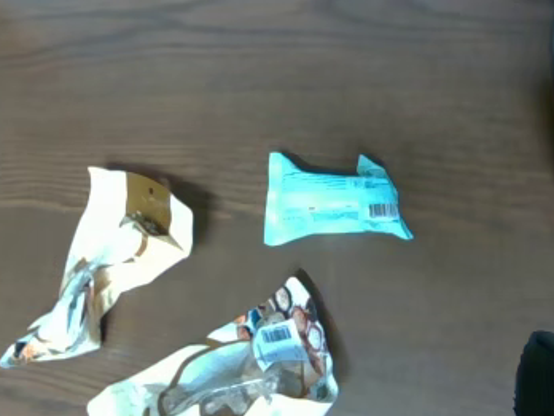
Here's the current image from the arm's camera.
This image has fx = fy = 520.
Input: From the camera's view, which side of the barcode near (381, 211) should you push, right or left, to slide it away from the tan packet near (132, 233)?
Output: Left.
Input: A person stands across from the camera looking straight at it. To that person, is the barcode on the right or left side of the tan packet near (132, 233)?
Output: Left.
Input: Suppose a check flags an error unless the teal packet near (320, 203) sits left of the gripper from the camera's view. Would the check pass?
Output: No.
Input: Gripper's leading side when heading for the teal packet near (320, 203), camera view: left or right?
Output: Right.
